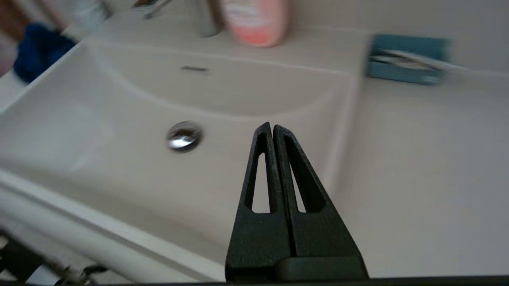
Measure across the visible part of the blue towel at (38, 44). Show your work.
Actual size ≈ 12.2 cm
Opposite edges: (13, 67), (55, 31)
Apparent size = √((55 − 13)² + (67 − 31)²) = 55 px
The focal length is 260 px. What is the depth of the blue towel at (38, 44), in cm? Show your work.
Distance = focal length × actual size ÷ apparent size = 260 × 12.2 ÷ 55 = 57.7 cm
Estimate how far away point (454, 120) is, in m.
0.351
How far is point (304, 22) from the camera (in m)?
0.455
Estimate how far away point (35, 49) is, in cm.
56.7
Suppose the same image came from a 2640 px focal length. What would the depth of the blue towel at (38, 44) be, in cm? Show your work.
Distance = focal length × actual size ÷ apparent size = 2640 × 12.2 ÷ 55 = 585.6 cm
